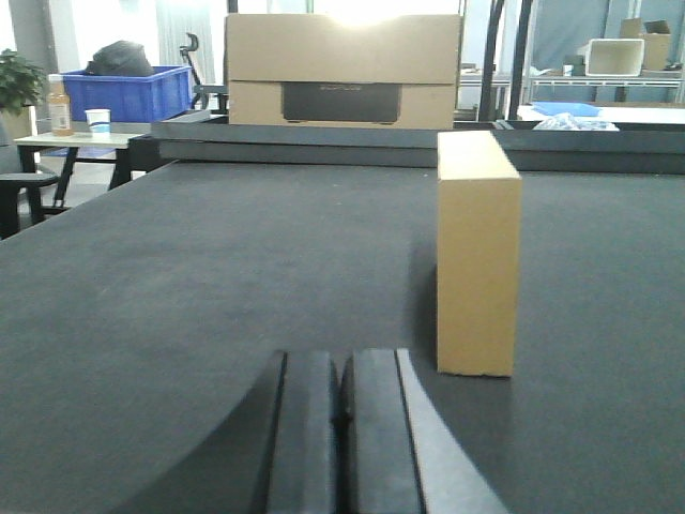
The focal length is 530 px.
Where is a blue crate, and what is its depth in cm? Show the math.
Location: (157, 96)
Endpoints: (126, 78), (128, 121)
Apparent span = √((128 − 126)² + (121 − 78)²) = 43 px
Real span ≈ 14.2 cm
Distance from the camera = focal length × real span / apparent span = 530 × 14.2 / 43 = 175.0 cm
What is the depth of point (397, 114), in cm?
108.1
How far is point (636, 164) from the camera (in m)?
1.030
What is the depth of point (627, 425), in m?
0.347
